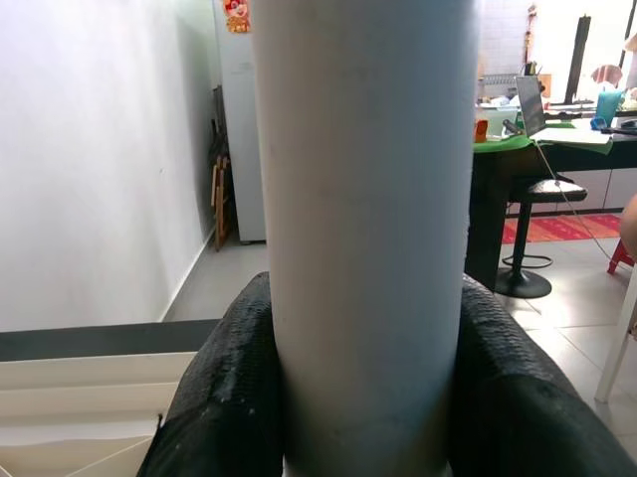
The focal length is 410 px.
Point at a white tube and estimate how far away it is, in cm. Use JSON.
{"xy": [365, 81], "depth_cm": 5.2}
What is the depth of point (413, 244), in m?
0.056
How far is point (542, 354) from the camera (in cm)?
6.2
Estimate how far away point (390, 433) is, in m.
0.063
